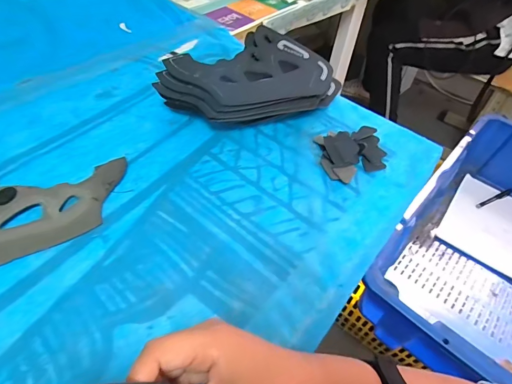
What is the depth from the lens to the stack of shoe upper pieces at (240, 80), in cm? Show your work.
Edges: (159, 94), (325, 59)
True size parallel to the image plane ≈ 22.4 cm
Size in pixels = √((325 − 159)² + (94 − 59)²) = 170 px
Focal length ≈ 350 px
Depth = focal length × true size / size in pixels = 350 × 22.4 / 170 = 46.1 cm
